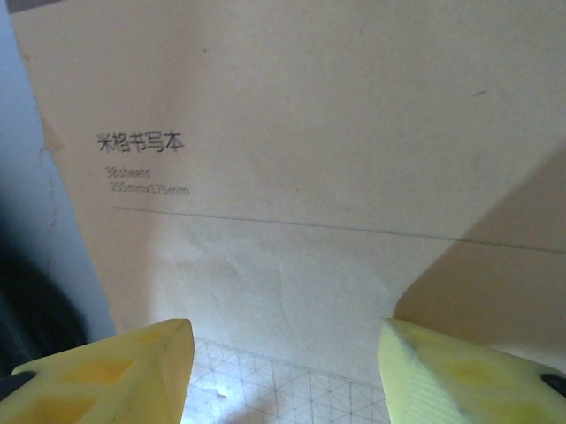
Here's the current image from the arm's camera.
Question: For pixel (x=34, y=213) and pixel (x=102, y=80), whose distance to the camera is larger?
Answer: pixel (x=34, y=213)

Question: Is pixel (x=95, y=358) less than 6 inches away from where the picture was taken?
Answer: yes

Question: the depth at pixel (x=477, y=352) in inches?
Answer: 2.8 inches

